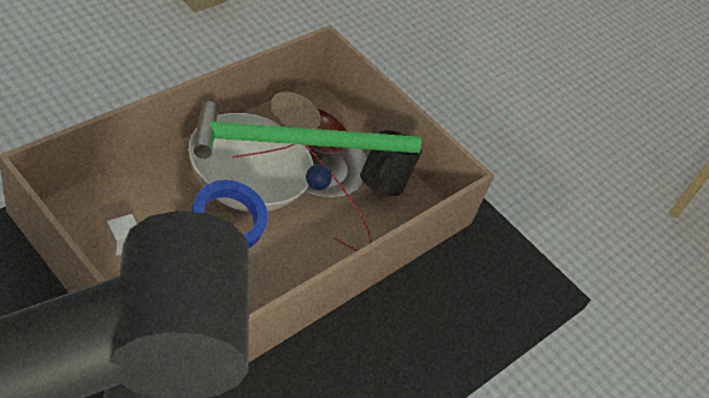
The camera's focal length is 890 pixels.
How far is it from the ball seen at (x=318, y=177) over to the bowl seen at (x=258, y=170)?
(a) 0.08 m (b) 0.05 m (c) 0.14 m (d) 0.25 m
c

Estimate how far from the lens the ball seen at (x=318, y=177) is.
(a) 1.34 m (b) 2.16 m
a

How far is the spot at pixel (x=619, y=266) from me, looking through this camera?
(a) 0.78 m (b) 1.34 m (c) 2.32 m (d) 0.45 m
c

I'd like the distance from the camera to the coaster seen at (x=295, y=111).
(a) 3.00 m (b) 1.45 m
b

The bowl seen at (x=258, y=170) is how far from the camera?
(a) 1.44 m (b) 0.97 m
a

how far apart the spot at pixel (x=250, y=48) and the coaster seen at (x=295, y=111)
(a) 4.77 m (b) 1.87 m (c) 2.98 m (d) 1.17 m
d

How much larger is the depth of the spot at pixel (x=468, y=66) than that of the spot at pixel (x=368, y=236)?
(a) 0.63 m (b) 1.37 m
b

